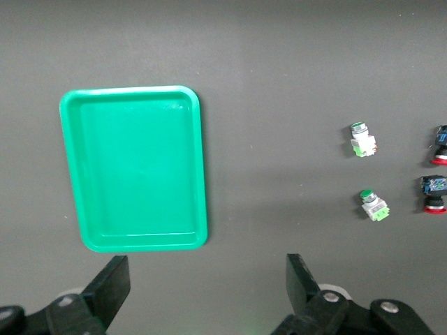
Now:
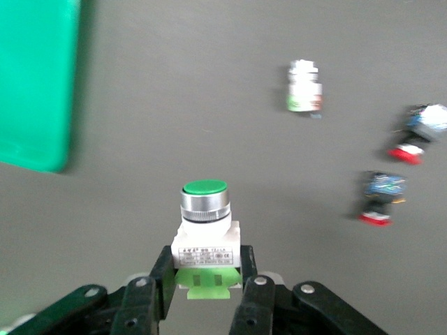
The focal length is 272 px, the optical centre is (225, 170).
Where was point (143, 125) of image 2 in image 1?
[255, 194]
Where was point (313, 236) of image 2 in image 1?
[394, 234]
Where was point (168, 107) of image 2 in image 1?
[271, 177]
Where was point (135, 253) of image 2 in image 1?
[268, 286]
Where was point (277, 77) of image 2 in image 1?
[340, 136]
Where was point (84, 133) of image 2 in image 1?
[214, 212]
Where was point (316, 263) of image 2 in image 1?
[401, 252]
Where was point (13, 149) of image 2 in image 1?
[167, 238]
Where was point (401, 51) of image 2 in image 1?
[418, 96]
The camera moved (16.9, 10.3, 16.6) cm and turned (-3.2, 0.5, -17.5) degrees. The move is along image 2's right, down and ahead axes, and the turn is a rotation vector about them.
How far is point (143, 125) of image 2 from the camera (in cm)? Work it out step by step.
In image 1: (255, 194)
Lens distortion: small
Without the rotation = (255, 194) rotated by (3.2, -0.5, 17.5) degrees = (246, 186)
Parallax in x = 246 - 143 = 103 px
Pixels from centre = 246 - 225 = 21 px
Depth = (focal length × move right - pixels from centre × move ahead) / parallax = (272 × 16.9 - 21 × 16.6) / 103 = (4596.8 - 348.6) / 103 = 4248.2 / 103 = 41.2 cm
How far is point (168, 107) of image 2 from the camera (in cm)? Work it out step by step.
In image 1: (271, 177)
Lens distortion: small
Without the rotation = (271, 177) rotated by (3.2, -0.5, 17.5) degrees = (267, 175)
Parallax in x = 267 - 168 = 99 px
Pixels from centre = 267 - 225 = 42 px
Depth = (focal length × move right - pixels from centre × move ahead) / parallax = (272 × 16.9 - 42 × 16.6) / 99 = (4596.8 - 697.2) / 99 = 3899.6 / 99 = 39.4 cm
